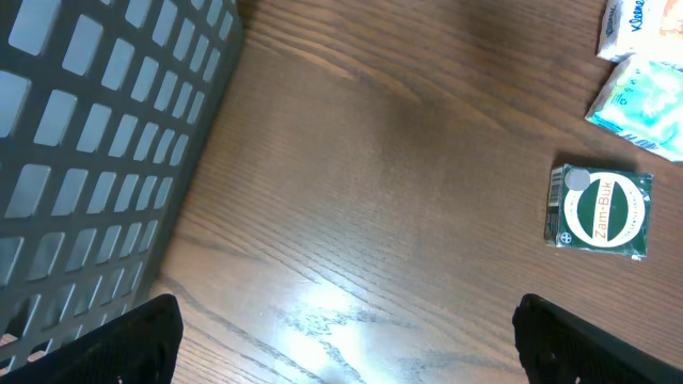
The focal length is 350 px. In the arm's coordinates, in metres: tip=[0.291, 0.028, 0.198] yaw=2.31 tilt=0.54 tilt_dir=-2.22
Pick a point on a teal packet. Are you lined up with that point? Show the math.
Teal packet: pixel (636, 108)
Spot straight below the gripper: (367, 250)
Error right in the image: about 0.199 m
Error up in the image: about 0.110 m
Image right, in the arm's axes = (cos(yaw), sin(yaw)) = (cos(2.31), sin(2.31)) = (-0.674, 0.739)
Image up, in the arm's axes = (-sin(yaw), cos(yaw)) = (-0.739, -0.674)
Move = error right * image right + error up * image up = 0.199 * (-0.674, 0.739) + 0.110 * (-0.739, -0.674) = (-0.215, 0.073) m
Target = tip + move = (0.291, 0.028) + (-0.215, 0.073) = (0.076, 0.101) m
Length of the move = sqrt((-0.215)^2 + 0.073^2) = 0.227 m
Lined up (within 0.02 m)? 0.227 >= 0.02, so no
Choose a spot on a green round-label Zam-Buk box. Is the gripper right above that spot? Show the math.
Green round-label Zam-Buk box: pixel (599, 197)
Spot straight below the gripper: (367, 250)
Error right in the image: about 0.174 m
Error up in the image: about 0.044 m
Image right, in the arm's axes = (cos(yaw), sin(yaw)) = (cos(2.31), sin(2.31)) = (-0.674, 0.739)
Image up, in the arm's axes = (-sin(yaw), cos(yaw)) = (-0.739, -0.674)
Move = error right * image right + error up * image up = 0.174 * (-0.674, 0.739) + 0.044 * (-0.739, -0.674) = (-0.150, 0.099) m
Target = tip + move = (0.291, 0.028) + (-0.150, 0.099) = (0.141, 0.127) m
Length of the move = sqrt((-0.150)^2 + 0.099^2) = 0.180 m
Lined up (within 0.02 m)? 0.180 >= 0.02, so no
